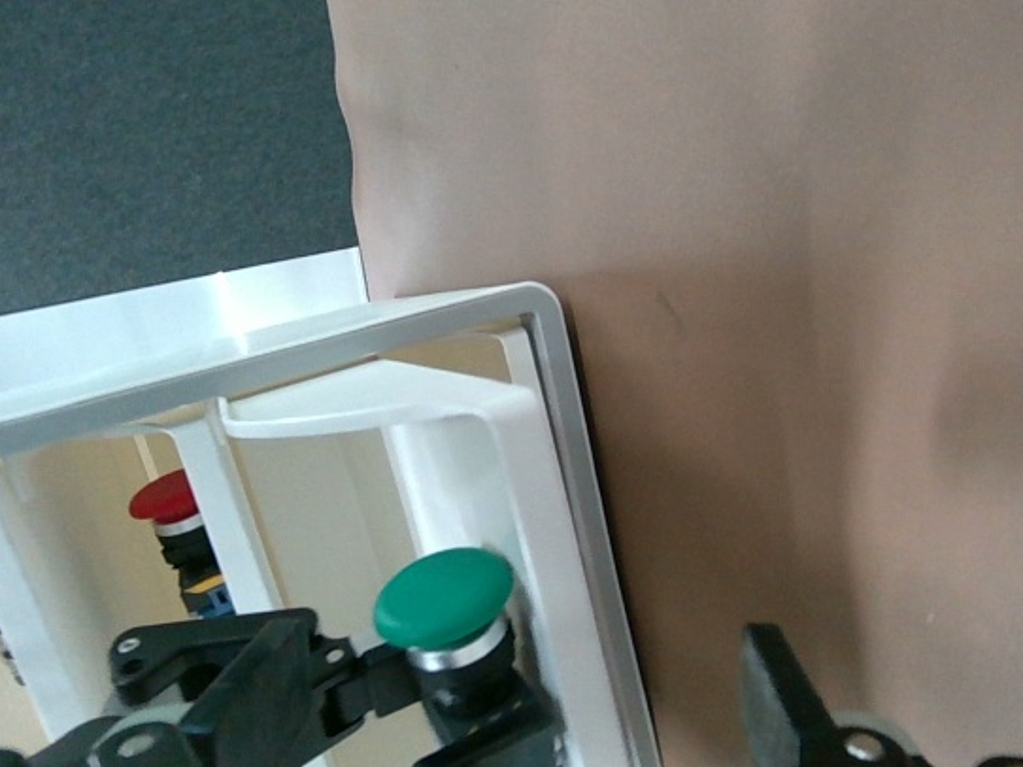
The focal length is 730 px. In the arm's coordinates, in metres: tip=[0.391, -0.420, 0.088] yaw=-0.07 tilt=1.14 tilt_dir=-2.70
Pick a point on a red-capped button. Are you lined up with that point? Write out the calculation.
Red-capped button: at (163, 497)
Where the gripper would land if lowered straight down: (565, 644)
Error right in the image ≈ -0.184 m
Error up in the image ≈ -0.054 m (as if seen from straight overhead; perspective puts the point's pixel above the landing spot)
Image right, in the arm's axes = (cos(yaw), sin(yaw)) = (cos(-0.07), sin(-0.07)) = (0.998, -0.070)
Image up, in the arm's axes = (-sin(yaw), cos(yaw)) = (0.070, 0.998)
Move = error right * image right + error up * image up = -0.184 * (0.998, -0.070) + (-0.054) * (0.070, 0.998) = (-0.187, -0.041) m
Goal = tip + move = (0.391, -0.420) + (-0.187, -0.041) = (0.204, -0.461) m
Length of the move = sqrt((-0.187)^2 + (-0.041)^2) = 0.191 m
Lined up (within 0.02 m)? 0.191 >= 0.02, so no
